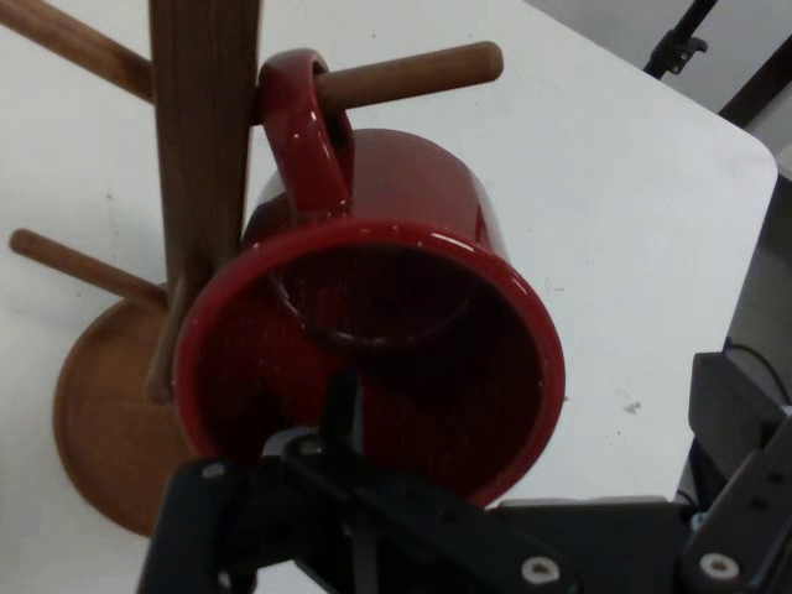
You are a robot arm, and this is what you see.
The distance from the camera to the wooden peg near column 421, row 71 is 17.1 cm.
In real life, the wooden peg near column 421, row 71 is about 4.3 cm long.
